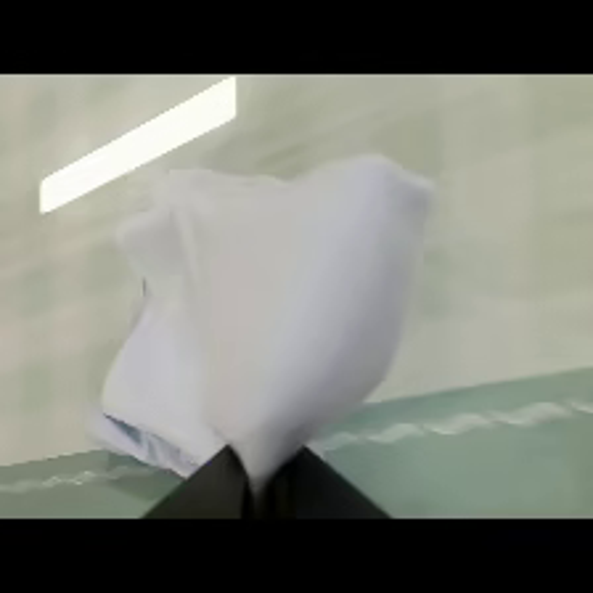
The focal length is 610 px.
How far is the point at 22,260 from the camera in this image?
510 millimetres

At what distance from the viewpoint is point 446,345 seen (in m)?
0.304

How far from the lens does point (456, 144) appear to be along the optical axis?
0.304m

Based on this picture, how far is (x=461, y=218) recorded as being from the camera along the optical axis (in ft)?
0.989

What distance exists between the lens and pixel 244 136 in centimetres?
38.4

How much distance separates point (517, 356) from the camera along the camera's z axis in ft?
0.934

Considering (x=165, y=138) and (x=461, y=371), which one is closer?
(x=461, y=371)

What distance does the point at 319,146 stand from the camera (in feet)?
1.155

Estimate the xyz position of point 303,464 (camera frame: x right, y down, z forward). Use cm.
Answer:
(1.2, 3.7, 16.5)

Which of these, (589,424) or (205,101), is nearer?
(589,424)

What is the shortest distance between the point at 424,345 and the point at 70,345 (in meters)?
0.273

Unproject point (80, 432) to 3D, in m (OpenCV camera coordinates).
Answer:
(-0.129, 0.075, 0.442)

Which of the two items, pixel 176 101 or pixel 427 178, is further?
pixel 176 101

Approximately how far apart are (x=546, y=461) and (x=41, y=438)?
0.356m

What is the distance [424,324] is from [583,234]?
8.2 cm

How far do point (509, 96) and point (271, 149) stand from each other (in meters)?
0.138

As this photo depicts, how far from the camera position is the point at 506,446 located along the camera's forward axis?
0.940 ft

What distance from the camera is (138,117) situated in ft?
1.460

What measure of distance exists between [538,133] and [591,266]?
0.066 metres

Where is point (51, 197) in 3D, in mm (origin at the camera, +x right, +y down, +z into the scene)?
(-168, -108, 495)

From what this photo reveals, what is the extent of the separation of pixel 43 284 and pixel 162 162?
0.148 metres
